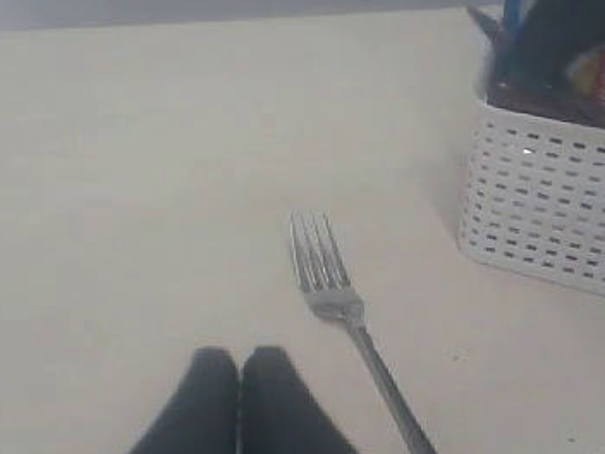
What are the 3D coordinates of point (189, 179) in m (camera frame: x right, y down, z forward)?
(-0.065, -0.027, 0.484)

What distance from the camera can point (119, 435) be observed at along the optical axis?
330 mm

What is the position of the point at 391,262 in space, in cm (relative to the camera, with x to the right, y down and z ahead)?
(4.5, 1.8, 43.5)

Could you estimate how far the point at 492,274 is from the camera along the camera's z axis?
0.435 m

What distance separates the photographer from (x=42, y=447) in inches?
12.69

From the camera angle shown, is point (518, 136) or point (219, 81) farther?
point (219, 81)

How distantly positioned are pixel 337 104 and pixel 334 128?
3.4 centimetres

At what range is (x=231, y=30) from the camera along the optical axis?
0.665m

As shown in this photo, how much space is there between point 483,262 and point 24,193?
0.249 meters

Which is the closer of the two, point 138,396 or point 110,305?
point 138,396

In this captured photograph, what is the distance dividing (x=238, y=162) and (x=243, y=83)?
0.108 m

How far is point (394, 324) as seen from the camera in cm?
39.8

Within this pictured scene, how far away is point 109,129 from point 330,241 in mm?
171

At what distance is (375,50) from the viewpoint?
2.149 ft

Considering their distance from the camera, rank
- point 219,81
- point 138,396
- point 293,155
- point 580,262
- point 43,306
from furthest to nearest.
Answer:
point 219,81, point 293,155, point 580,262, point 43,306, point 138,396

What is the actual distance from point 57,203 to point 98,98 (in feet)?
0.412

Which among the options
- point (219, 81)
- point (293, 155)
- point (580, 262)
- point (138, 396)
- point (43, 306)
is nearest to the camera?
point (138, 396)

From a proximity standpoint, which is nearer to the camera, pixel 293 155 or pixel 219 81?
pixel 293 155

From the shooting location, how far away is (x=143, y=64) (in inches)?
23.77

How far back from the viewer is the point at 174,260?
422 mm

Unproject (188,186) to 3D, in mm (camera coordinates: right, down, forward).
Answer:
(-65, -23, 477)

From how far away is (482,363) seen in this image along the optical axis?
0.382 metres

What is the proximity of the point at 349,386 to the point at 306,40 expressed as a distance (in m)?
0.367
